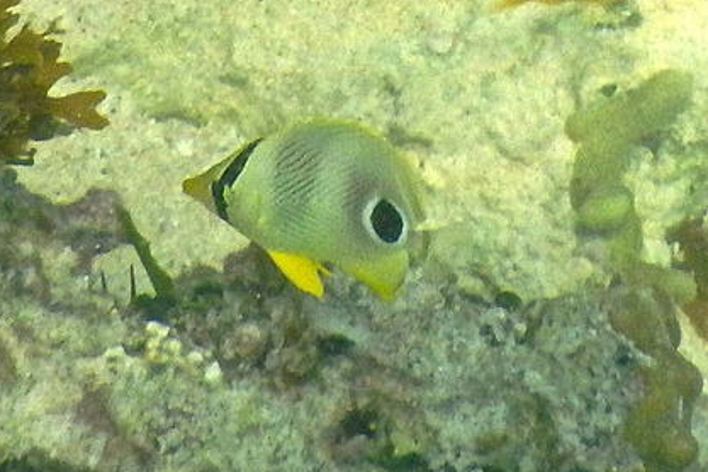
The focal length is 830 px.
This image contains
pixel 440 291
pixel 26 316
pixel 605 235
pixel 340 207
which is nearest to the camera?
pixel 340 207

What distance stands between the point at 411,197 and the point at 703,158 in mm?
2537

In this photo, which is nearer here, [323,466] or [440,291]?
[323,466]

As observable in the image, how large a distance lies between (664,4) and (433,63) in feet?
4.30

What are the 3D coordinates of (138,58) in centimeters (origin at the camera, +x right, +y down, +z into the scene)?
(-102, -84, 387)

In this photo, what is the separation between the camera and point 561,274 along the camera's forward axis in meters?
3.99

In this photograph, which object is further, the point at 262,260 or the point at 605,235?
the point at 605,235

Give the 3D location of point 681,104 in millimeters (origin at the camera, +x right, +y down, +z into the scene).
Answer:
(1640, -661, 4247)

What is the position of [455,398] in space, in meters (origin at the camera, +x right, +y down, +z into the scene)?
(0.36, 0.57, 2.96)

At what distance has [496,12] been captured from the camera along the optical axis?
4352 millimetres

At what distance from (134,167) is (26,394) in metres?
1.28

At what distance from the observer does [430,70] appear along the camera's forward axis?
426cm

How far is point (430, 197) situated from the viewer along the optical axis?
4054 millimetres

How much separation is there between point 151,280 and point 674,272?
2371 mm

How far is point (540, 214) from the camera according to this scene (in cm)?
414

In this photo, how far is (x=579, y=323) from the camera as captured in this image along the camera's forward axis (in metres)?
3.21

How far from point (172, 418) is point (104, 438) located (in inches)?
9.2

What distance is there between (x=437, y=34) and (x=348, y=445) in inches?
91.7

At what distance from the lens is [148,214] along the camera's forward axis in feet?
11.3

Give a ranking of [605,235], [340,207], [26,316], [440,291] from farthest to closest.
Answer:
[605,235] > [440,291] > [26,316] > [340,207]

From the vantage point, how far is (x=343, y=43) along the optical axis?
4.19 meters

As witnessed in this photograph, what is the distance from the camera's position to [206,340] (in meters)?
2.90
